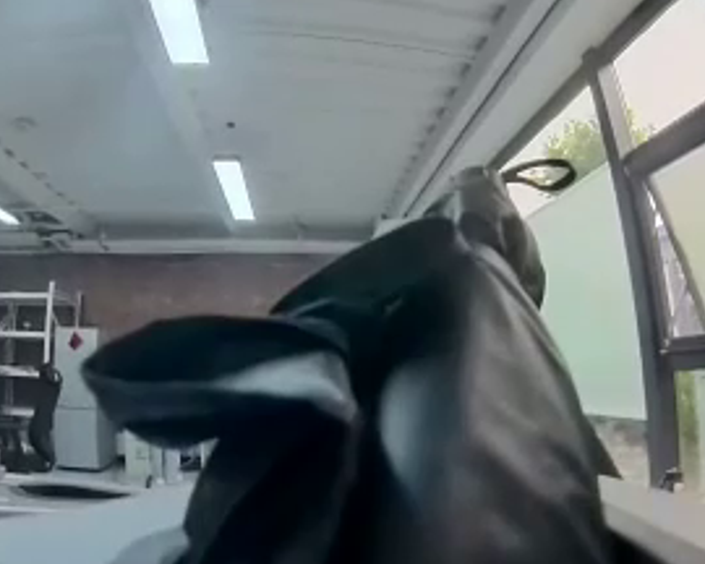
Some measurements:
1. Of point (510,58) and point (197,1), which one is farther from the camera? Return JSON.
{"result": "point (510,58)"}
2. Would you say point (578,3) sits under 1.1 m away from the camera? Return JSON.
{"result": false}
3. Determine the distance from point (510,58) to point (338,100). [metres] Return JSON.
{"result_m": 1.24}
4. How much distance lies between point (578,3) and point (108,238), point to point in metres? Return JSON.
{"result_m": 4.97}
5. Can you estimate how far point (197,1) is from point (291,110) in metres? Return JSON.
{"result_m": 1.34}
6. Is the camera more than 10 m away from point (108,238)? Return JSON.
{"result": false}
